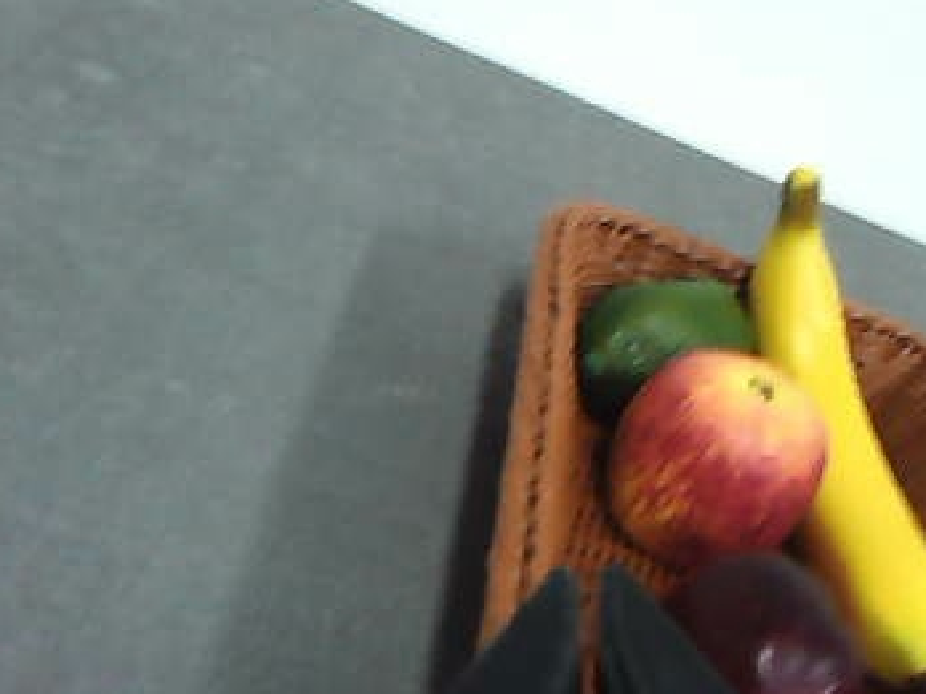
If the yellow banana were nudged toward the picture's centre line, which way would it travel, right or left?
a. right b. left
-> b
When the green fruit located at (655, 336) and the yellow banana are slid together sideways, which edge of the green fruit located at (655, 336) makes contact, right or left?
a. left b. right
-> b
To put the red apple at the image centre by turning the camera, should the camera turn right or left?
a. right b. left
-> a
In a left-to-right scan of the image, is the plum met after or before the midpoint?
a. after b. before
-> a
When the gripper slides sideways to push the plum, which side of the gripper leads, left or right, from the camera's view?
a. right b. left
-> a
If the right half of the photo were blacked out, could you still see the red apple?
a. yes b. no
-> b
